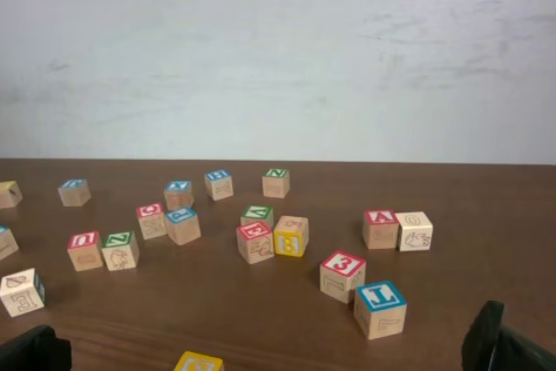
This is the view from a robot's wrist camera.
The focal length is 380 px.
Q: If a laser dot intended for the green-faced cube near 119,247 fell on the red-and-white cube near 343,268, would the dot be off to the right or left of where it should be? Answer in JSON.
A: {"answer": "right"}
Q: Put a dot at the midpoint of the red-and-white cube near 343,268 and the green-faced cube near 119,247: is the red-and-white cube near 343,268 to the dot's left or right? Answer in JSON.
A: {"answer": "right"}
